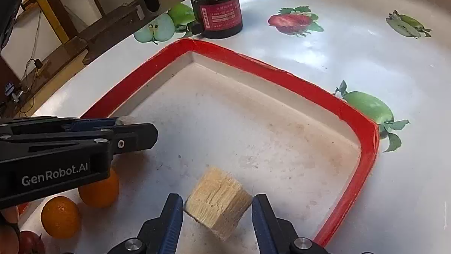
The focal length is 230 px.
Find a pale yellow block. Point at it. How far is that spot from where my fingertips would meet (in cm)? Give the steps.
Where the fingertips would meet: at (217, 204), depth ≈ 12.9 cm
Pale yellow block: at (218, 202), depth ≈ 12.1 cm
Forward = object depth - fingertip depth = 12.1 - 12.9 = -0.8 cm
Right of the fingertips ≈ 0.0 cm
Down from the fingertips ≈ -0.4 cm
Distance = sqrt(forward^2 + right^2 + down^2) = sqrt((-0.8)^2 + 0.0^2 + (-0.4)^2) = 0.9 cm
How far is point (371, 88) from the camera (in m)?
0.180
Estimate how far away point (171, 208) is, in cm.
10.3
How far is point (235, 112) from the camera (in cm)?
19.0
